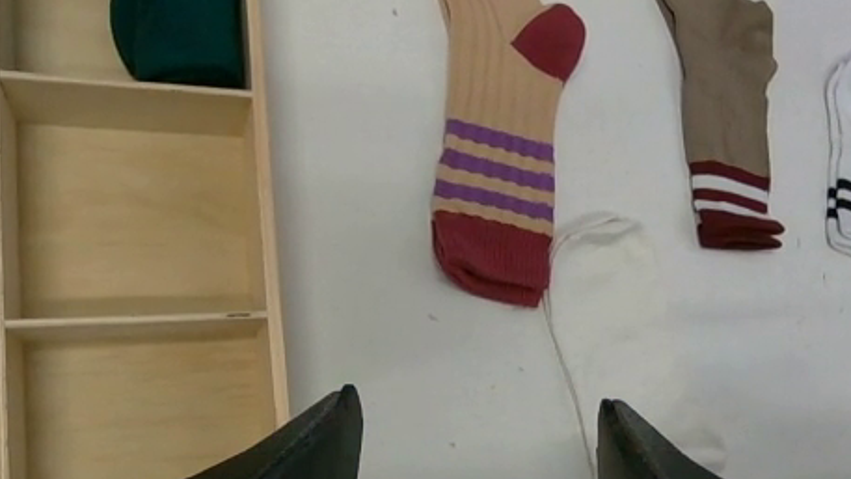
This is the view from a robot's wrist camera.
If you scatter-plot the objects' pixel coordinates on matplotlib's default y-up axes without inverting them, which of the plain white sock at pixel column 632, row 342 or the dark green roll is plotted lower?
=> the dark green roll
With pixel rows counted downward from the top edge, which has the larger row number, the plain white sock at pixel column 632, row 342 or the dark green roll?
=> the plain white sock
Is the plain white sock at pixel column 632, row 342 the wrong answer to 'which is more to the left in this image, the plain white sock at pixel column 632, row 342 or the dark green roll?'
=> yes
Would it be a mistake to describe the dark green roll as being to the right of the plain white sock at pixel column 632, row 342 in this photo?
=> yes
